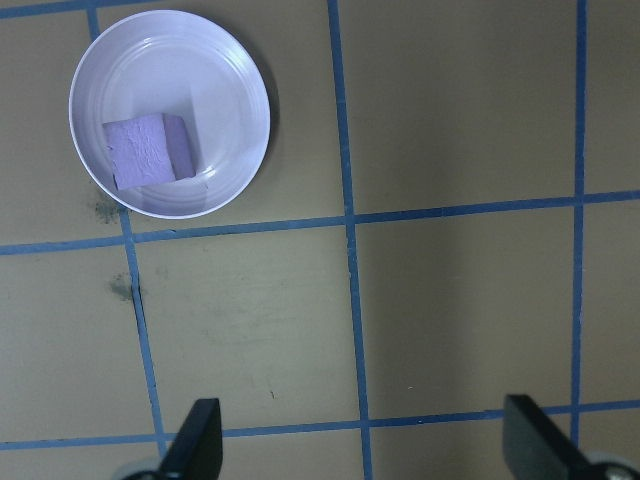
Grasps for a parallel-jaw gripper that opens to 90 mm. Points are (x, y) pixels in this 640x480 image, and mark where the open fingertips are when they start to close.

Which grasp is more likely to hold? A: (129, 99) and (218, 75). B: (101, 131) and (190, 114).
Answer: B

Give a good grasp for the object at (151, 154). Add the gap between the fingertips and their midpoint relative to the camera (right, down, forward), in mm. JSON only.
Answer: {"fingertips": [[144, 107], [164, 194]], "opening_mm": 84, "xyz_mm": [-166, -83, 449]}

